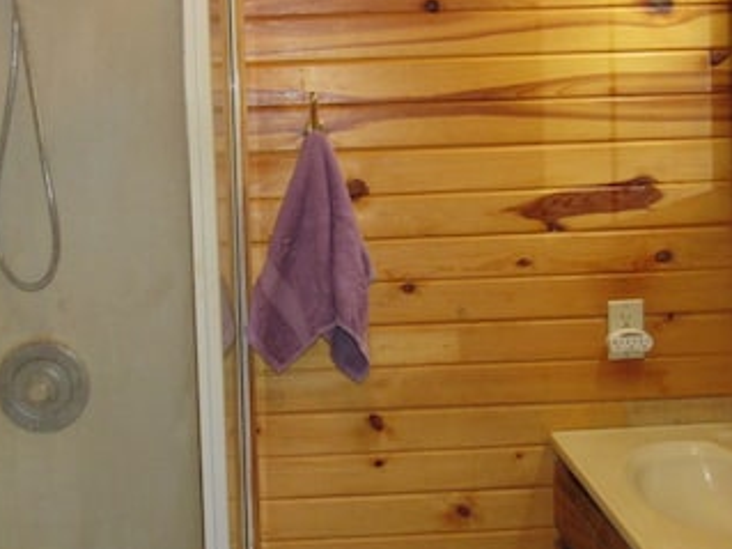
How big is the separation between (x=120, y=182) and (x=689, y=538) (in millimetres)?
1230

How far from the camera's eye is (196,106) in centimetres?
139

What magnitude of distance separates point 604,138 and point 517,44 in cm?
29

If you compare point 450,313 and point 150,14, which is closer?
point 150,14

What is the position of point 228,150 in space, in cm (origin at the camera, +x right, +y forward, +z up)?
(-27, 158, 25)

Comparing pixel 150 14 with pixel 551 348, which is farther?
pixel 551 348

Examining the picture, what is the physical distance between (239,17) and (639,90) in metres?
0.89

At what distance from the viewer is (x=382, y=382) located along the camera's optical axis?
186 cm

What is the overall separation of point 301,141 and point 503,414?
0.77 metres

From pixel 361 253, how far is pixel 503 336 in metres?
0.40

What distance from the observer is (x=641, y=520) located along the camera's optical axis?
149cm

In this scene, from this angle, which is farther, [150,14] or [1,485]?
[1,485]

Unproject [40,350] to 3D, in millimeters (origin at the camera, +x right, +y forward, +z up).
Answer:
(-715, 1775, -162)

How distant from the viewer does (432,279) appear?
1827 mm

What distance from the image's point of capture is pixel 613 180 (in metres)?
1.82

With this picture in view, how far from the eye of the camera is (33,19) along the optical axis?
1.60 meters

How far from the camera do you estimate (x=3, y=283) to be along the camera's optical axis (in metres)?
1.74

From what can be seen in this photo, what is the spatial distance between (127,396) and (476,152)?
914 millimetres

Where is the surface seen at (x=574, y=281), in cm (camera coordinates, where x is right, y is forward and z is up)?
(47, 185, -1)

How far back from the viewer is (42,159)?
1.68 metres

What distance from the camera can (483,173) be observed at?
1790mm
